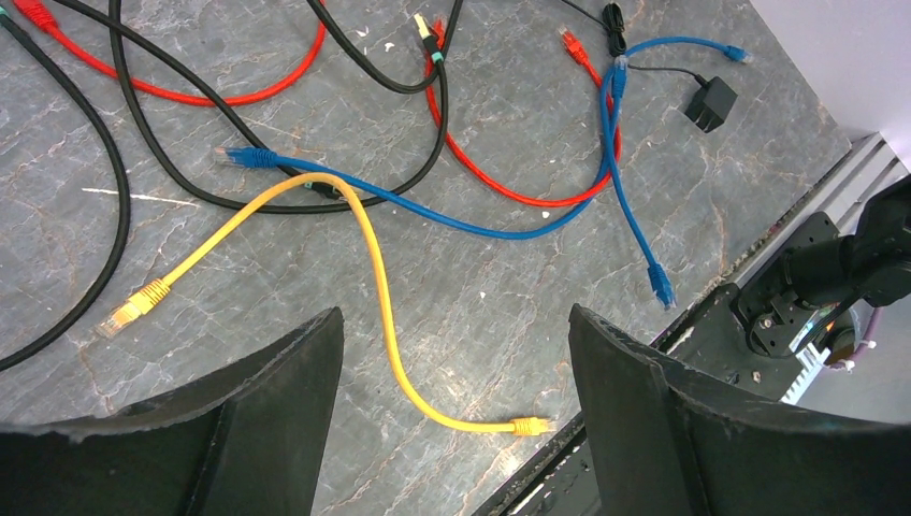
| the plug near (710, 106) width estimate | 6 centimeters. |
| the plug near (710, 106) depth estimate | 49 centimeters. |
